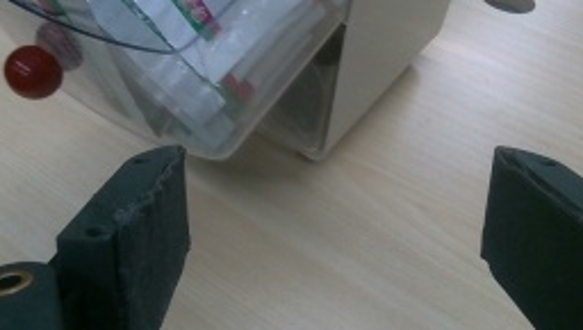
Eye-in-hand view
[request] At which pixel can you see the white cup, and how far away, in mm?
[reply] I can't see the white cup here.
